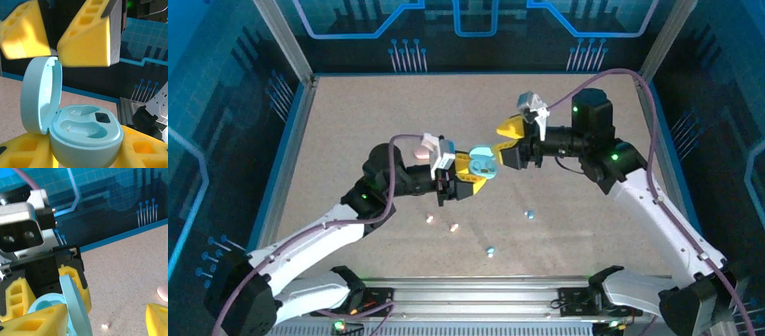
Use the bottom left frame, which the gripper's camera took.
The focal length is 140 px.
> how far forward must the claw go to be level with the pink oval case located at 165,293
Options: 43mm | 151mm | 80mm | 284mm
284mm
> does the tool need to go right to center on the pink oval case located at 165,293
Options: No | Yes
Yes
